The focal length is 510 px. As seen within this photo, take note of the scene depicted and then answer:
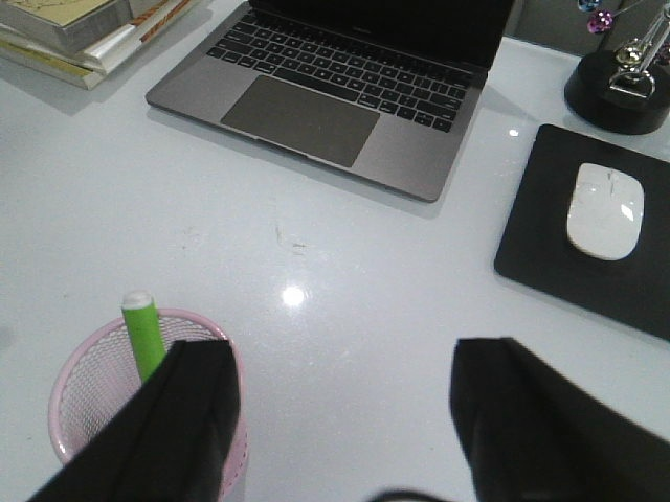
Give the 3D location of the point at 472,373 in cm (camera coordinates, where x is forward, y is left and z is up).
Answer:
(10.2, -2.8, -2.7)

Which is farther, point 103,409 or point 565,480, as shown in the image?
point 103,409

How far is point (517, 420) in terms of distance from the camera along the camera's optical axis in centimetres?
8.8

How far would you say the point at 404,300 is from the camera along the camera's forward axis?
1.320 ft

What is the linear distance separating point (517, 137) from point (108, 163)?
39.6cm

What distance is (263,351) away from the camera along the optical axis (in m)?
0.370

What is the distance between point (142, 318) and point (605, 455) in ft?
0.737

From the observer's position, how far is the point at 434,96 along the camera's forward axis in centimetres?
53.8

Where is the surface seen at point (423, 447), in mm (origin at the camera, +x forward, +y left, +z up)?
(338, -60, -136)

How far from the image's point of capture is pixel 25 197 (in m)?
0.439

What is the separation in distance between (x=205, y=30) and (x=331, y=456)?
48.9 centimetres

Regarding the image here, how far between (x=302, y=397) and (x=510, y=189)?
0.273 meters

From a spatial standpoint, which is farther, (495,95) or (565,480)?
(495,95)

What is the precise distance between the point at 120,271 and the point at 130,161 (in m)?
0.120

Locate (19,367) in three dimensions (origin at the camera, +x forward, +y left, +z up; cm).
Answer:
(35.3, 21.2, -8.7)

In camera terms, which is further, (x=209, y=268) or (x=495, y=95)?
(x=495, y=95)

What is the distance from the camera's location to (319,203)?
45.5cm

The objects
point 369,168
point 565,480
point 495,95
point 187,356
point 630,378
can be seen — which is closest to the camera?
point 565,480

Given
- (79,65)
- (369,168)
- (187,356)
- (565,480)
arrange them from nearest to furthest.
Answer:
1. (565,480)
2. (187,356)
3. (369,168)
4. (79,65)

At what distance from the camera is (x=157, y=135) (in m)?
0.494

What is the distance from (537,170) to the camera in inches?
19.44

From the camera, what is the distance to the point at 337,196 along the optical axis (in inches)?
18.17

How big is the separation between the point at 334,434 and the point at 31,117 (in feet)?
1.343
